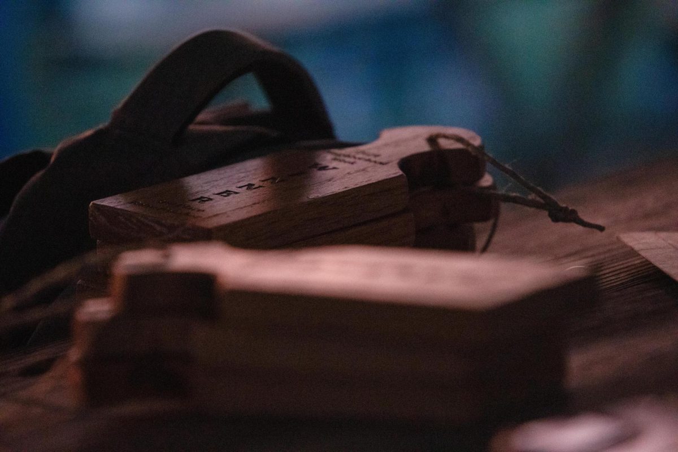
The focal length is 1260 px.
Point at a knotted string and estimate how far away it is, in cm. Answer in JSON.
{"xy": [517, 199], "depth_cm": 36.3}
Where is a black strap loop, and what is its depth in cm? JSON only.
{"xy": [209, 77], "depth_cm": 40.3}
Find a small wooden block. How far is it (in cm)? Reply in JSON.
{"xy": [299, 194], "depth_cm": 33.9}
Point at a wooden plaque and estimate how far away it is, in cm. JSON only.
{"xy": [331, 332], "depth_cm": 24.5}
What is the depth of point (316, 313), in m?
0.244
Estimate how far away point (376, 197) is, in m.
0.346
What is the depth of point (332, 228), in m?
0.338
